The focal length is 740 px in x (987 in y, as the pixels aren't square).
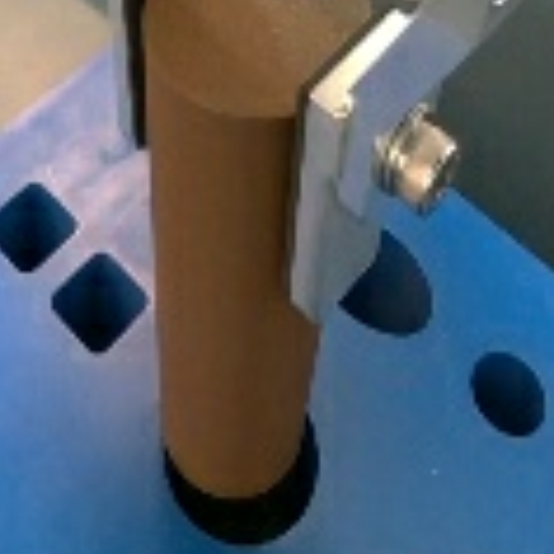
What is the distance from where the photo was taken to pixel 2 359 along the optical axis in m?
0.205

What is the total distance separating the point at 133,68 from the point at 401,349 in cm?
11.9

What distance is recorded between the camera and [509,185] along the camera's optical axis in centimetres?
30.3

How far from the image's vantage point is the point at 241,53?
0.121 m

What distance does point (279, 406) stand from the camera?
0.166 metres

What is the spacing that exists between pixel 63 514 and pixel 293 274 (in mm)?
93

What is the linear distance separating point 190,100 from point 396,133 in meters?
0.032

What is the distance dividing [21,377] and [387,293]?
12.6 centimetres

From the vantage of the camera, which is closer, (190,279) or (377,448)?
(190,279)

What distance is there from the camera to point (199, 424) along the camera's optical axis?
16.8cm

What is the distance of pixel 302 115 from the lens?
0.115 m

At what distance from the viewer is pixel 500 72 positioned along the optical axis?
28.6 cm

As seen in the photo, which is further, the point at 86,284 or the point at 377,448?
the point at 86,284

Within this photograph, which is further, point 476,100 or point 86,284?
point 476,100

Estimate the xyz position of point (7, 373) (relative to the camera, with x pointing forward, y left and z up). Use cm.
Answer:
(20.3, 7.7, -2.1)

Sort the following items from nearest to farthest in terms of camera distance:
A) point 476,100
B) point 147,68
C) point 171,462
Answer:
1. point 147,68
2. point 171,462
3. point 476,100

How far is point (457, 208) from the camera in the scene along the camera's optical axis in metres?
0.259

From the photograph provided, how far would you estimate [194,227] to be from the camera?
5.16 inches

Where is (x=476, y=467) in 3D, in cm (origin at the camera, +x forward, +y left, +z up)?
(21.0, -5.6, -4.0)

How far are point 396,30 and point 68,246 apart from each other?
14.6 centimetres

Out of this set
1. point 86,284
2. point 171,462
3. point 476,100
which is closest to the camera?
point 171,462

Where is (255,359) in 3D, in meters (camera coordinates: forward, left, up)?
(0.152, 0.005, -0.013)
